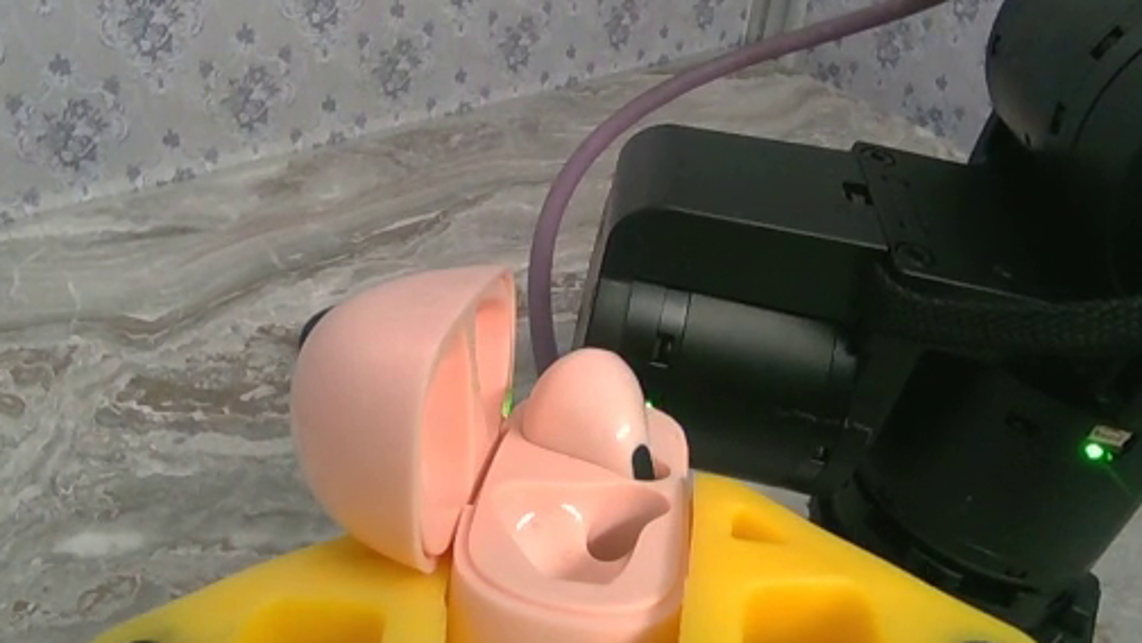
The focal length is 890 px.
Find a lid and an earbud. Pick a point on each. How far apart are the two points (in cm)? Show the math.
Lid: pixel (402, 374), depth ≈ 7.0 cm
Earbud: pixel (583, 413), depth ≈ 8.8 cm
Gap across the image ≈ 1.7 cm
Depth gap = 8.8 − 7.0 = 1.8 cm
Total distance = √(gap across the image² + depth gap²) = √(1.7² + 1.8²) = 2.5 cm
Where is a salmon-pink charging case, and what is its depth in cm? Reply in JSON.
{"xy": [563, 544], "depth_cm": 7.7}
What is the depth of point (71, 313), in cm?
46.4
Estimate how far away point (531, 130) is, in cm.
69.3
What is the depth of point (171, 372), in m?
0.434
